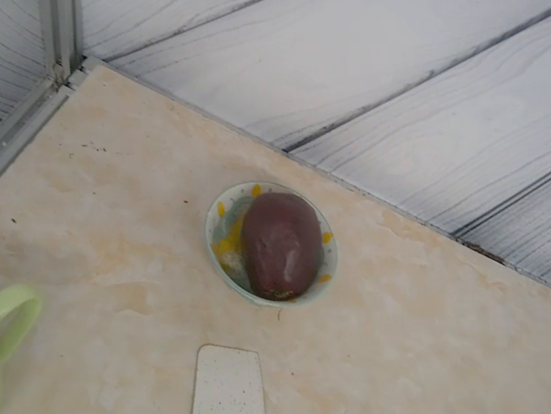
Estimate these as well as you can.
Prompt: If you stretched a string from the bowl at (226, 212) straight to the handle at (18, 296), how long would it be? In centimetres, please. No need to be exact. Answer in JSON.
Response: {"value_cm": 19}

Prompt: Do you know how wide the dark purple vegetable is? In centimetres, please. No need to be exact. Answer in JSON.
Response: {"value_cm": 7}

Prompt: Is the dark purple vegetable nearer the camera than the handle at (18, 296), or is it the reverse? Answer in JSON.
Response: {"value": "handle"}

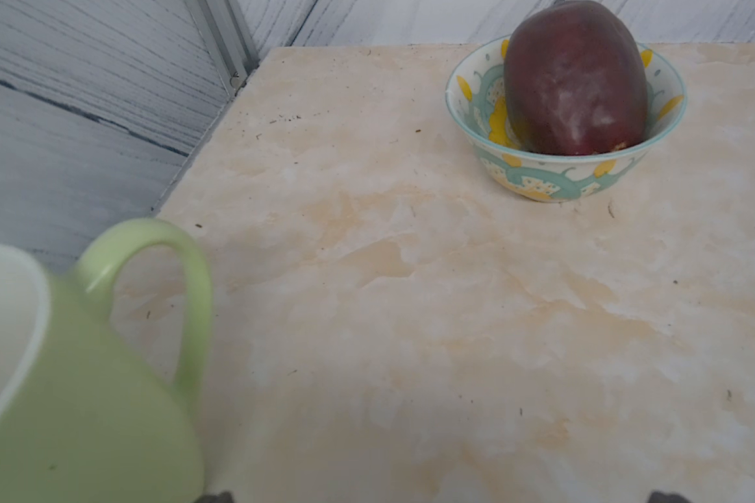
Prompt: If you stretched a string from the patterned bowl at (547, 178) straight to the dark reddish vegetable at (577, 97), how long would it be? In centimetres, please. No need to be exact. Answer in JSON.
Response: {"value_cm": 4}

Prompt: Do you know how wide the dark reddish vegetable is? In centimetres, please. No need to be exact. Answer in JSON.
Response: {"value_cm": 6}

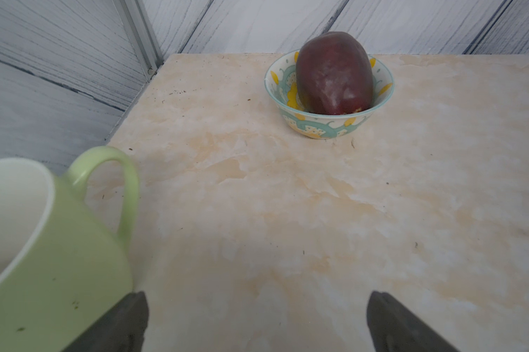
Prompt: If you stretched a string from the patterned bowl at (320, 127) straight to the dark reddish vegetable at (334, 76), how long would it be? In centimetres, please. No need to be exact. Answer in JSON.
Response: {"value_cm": 4}

